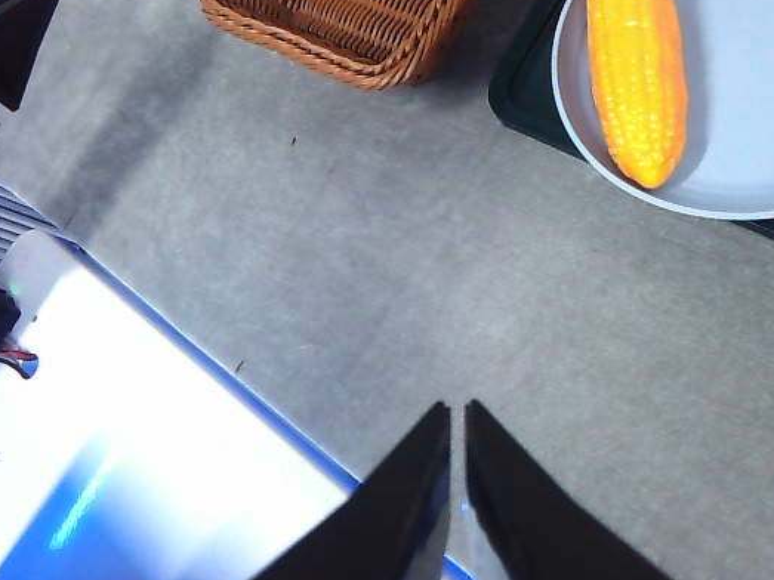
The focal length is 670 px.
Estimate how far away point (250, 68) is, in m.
0.50
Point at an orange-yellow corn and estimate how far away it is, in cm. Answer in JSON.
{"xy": [635, 39], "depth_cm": 33.0}
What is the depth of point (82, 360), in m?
0.48
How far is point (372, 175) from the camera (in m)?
0.43
